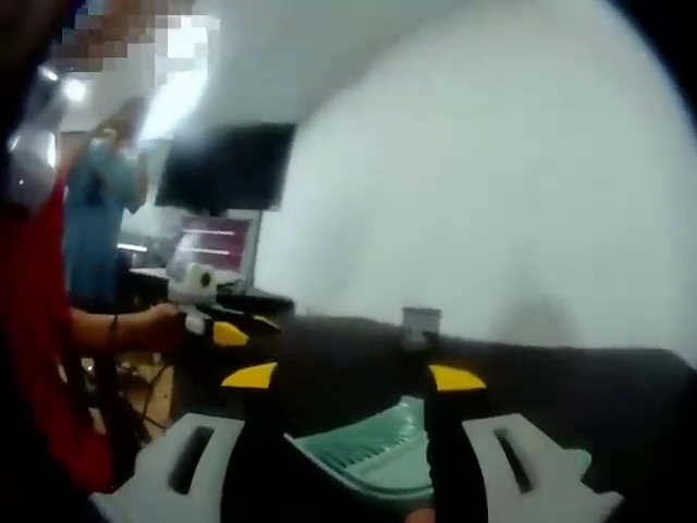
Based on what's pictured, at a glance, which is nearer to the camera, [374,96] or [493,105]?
[493,105]

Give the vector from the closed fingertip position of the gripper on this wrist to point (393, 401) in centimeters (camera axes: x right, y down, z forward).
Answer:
(3.9, 11.1, 10.6)

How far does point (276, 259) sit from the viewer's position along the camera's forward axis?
2.02 meters

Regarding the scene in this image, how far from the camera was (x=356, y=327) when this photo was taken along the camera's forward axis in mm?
732

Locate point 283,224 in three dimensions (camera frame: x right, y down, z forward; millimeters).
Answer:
(-592, -315, 1941)

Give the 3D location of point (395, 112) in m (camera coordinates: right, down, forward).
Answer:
(0.220, -0.734, 0.958)

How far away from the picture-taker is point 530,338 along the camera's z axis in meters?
0.45

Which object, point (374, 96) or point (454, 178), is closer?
point (454, 178)

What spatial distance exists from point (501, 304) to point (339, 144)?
4.222 ft

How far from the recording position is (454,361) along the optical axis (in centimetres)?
38.4

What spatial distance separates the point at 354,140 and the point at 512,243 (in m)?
1.04

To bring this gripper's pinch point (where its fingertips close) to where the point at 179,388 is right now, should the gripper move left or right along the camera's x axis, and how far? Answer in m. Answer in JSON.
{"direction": "left", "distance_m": 0.207}

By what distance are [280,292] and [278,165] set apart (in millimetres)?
1317

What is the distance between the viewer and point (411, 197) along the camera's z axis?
855 mm

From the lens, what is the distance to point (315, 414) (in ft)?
0.64

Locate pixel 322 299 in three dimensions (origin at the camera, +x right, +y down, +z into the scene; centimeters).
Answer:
(-16.3, 21.7, 130.0)

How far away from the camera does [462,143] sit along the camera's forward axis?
26.29 inches

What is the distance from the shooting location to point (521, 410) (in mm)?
166

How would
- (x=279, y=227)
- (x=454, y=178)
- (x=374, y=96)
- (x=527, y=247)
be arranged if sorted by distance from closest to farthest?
1. (x=527, y=247)
2. (x=454, y=178)
3. (x=374, y=96)
4. (x=279, y=227)

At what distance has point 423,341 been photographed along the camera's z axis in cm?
43.7

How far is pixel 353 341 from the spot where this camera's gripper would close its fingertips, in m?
0.43

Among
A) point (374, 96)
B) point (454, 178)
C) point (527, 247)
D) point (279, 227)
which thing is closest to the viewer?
point (527, 247)

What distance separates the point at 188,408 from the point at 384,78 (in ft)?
5.11

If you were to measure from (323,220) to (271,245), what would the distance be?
99.3 centimetres

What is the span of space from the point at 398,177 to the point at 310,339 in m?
0.74

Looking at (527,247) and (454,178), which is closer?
(527,247)

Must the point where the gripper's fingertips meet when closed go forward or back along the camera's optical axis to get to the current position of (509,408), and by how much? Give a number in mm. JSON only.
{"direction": "forward", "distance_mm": 52}
